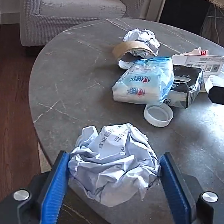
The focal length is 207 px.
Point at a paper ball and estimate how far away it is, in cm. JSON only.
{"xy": [113, 165], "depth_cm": 10.3}
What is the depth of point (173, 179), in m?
0.090
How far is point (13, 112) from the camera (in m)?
0.833
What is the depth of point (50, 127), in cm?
18.3
